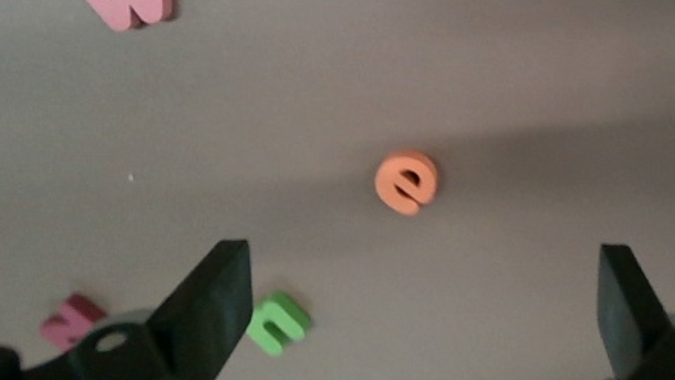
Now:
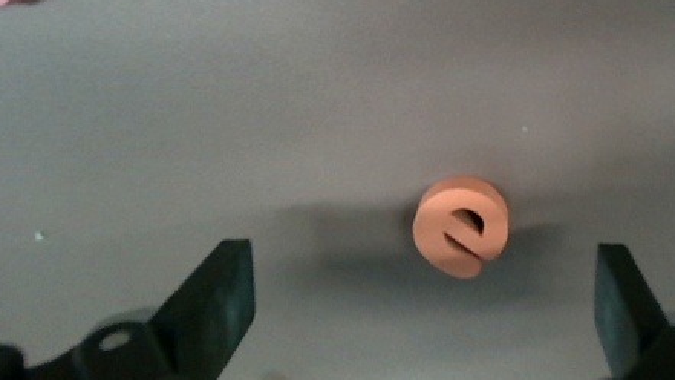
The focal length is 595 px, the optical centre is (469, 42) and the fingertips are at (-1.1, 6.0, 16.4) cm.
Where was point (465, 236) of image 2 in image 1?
[408, 187]
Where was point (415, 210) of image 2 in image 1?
[376, 170]
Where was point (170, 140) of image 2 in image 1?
[221, 120]
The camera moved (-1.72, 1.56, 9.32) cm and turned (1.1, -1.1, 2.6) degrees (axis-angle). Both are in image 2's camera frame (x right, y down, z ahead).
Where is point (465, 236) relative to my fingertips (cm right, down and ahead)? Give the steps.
Match in image 1: (408, 187)
Lens distortion: small
Corrected for the turn = (408, 187) rotated by (-1.1, 1.1, -2.6) degrees = (426, 201)
Parallax in x = 426 - 465 = -39 px
Pixels from centre = 426 - 469 = -43 px
Depth = (focal length × move right - pixels from centre × move ahead) / parallax = (595 × (-1.72) - (-43) × 9.32) / (-39) = (-1023.4 - (-400.76)) / (-39) = -622.64 / (-39) = 16.0 cm
Right of the camera = (x - centre x) × depth / focal length = (465 - 469) × 16.0 / 595 = -0.1 cm
Down from the camera = (y - centre y) × depth / focal length = (236 - 42) × 16.0 / 595 = 5.2 cm
From the fingertips = (right, down, depth) - fingertips = (-0.1, 5.2, 16.0) - (-1.1, 6.0, 16.4) = (1.0, -0.8, -0.4) cm
Between the fingers? yes
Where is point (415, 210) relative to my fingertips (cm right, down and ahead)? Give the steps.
Match in image 1: (376, 170)
Lens distortion: small
Corrected for the turn = (376, 170) rotated by (-1.1, 1.1, -2.6) degrees = (393, 185)
Parallax in y = 185 - 210 = -25 px
Pixels from centre = 185 - 42 = 143 px
Depth = (focal length × move down - pixels from centre × move ahead) / parallax = (595 × 1.56 - 143 × 9.32) / (-25) = (928.2 - 1332.76) / (-25) = -404.56 / (-25) = 16.2 cm
Right of the camera = (x - centre x) × depth / focal length = (415 - 469) × 16.2 / 595 = -1.5 cm
Down from the camera = (y - centre y) × depth / focal length = (210 - 42) × 16.2 / 595 = 4.6 cm
From the fingertips = (right, down, depth) - fingertips = (-1.5, 4.6, 16.2) - (-1.1, 6.0, 16.4) = (-0.4, -1.4, -0.2) cm
Between the fingers? maybe
